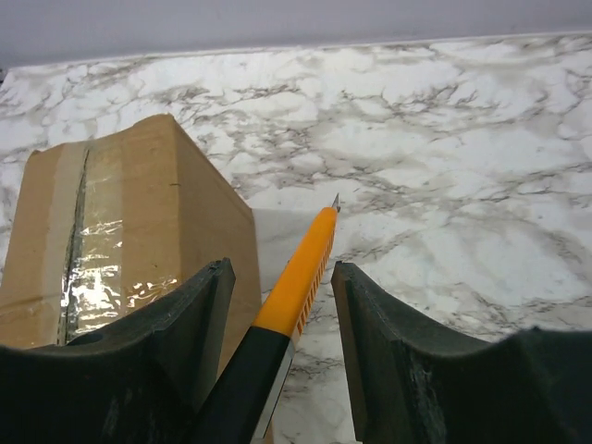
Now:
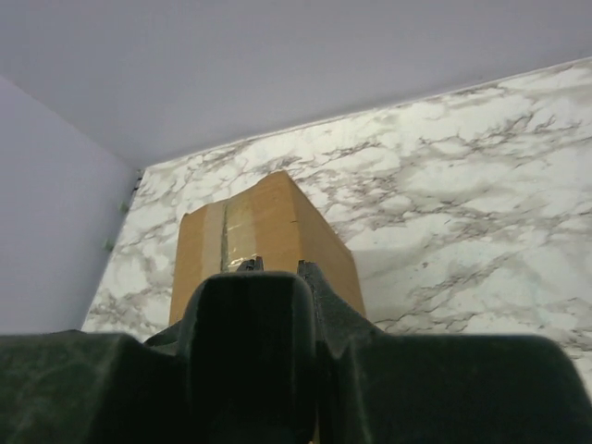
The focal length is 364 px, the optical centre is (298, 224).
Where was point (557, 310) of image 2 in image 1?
[443, 293]
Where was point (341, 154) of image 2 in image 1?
[255, 94]
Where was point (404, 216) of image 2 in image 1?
[314, 178]
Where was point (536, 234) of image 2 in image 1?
[438, 215]
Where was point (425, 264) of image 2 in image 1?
hidden
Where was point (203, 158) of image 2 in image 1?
[89, 70]
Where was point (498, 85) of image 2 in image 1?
[429, 46]
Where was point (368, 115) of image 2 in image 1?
[291, 53]
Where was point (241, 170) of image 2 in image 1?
[136, 94]
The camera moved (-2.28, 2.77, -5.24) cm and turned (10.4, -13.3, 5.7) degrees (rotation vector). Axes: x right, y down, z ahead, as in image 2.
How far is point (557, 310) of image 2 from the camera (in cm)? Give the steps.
In image 1: (443, 293)
Lens distortion: small
Without the rotation = (443, 293) rotated by (-10.4, 13.3, -5.7) degrees = (576, 357)
Parallax in y = 357 − 310 = 47 px
Pixels from centre = 357 − 224 = 133 px
Depth = (focal length × move down − pixels from centre × move ahead) ÷ parallax = (364 × 2.77 − 133 × (-5.24)) ÷ 47 = (1008.28 − (-696.92)) ÷ 47 = 1705.2 ÷ 47 = 36.3 cm
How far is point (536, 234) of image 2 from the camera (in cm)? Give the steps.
In image 1: (438, 215)
Lens distortion: small
Without the rotation = (438, 215) rotated by (-10.4, 13.3, -5.7) degrees = (550, 264)
Parallax in y = 264 − 234 = 30 px
Pixels from centre = 264 − 224 = 40 px
Depth = (focal length × move down − pixels from centre × move ahead) ÷ parallax = (364 × 2.77 − 40 × (-5.24)) ÷ 30 = (1008.28 − (-209.6)) ÷ 30 = 1217.88 ÷ 30 = 40.6 cm
